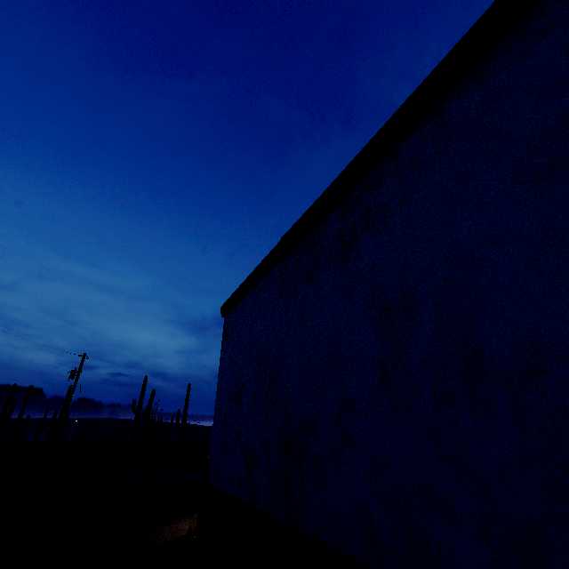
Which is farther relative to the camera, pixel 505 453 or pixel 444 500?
pixel 444 500

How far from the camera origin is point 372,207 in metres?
2.73

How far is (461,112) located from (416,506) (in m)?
2.68

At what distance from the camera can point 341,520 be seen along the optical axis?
2213 millimetres

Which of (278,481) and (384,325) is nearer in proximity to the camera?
(384,325)

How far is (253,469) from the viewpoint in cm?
366

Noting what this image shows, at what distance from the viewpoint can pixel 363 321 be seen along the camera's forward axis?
2500mm

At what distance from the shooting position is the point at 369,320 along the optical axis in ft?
7.99

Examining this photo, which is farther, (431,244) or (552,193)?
(431,244)

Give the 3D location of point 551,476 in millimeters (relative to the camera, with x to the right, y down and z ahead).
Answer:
(1169, 842, 1245)

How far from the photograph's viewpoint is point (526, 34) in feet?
5.86

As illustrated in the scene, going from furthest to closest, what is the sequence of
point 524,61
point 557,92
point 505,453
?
point 524,61, point 557,92, point 505,453

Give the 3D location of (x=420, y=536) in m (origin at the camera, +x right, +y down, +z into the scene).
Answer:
(0.80, 1.48, 1.67)

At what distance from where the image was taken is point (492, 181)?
1766mm

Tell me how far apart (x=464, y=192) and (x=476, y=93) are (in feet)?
2.44

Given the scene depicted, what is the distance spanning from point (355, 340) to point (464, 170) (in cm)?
154

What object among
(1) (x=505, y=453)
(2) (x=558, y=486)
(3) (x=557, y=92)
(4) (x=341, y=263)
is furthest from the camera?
(4) (x=341, y=263)

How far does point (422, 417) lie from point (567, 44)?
2297mm

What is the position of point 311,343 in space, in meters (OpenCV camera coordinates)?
(0.30, 0.65, 3.14)

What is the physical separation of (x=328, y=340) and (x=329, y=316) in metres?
0.25

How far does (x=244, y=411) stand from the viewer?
4.36 meters

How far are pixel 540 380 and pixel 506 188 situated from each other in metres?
1.08

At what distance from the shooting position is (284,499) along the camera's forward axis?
2941mm
